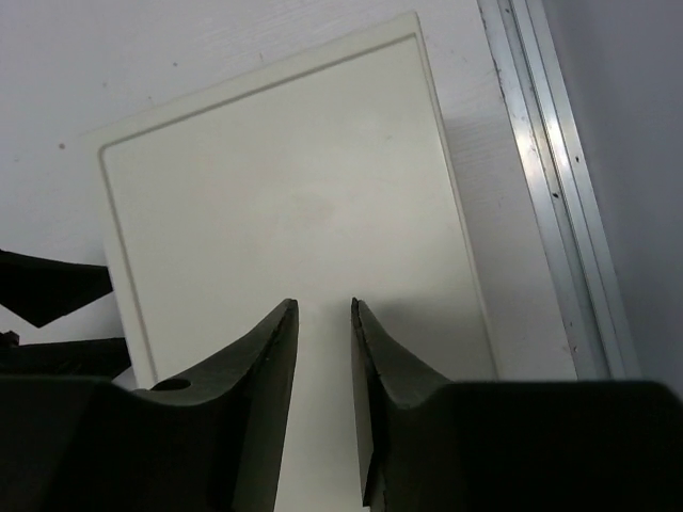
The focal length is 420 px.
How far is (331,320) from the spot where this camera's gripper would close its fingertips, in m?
0.033

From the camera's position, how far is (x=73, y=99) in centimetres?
38.9

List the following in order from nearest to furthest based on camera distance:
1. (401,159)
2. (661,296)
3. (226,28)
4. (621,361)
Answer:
(401,159)
(661,296)
(621,361)
(226,28)

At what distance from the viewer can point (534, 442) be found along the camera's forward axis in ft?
0.102

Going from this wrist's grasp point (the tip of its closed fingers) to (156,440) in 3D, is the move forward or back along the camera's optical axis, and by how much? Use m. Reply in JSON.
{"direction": "back", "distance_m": 0.104}

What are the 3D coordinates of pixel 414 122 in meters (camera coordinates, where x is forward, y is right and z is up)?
(0.167, 0.029, 0.056)

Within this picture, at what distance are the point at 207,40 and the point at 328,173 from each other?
25.9 cm

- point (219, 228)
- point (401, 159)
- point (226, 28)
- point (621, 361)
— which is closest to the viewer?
point (401, 159)

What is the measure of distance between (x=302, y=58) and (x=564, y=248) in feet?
0.822

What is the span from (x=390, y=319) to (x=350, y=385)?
3.4 centimetres

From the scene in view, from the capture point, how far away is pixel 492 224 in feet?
1.026

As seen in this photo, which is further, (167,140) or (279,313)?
(167,140)

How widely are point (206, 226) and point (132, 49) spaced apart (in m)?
0.280

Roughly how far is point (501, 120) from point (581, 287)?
0.143m

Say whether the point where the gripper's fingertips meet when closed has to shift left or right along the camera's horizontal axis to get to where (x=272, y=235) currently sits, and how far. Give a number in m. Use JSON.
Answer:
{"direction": "left", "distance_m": 0.024}

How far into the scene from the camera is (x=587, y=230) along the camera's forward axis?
1.048 ft

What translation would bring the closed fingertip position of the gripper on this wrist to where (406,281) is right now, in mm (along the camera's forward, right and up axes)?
(23, 33, 9)

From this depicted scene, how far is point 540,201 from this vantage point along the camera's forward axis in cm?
32.1

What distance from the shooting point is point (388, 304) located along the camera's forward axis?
17.5 cm

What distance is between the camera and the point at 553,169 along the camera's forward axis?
0.323 metres

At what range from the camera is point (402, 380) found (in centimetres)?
7.8

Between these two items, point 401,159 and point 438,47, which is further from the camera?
point 438,47

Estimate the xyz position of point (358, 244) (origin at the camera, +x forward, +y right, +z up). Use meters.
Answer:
(0.176, 0.007, 0.007)

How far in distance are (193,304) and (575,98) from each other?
12.16 inches

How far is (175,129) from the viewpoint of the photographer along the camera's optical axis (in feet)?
0.629

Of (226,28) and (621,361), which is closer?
(621,361)

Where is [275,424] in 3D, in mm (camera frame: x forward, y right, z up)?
(106, -17, -41)
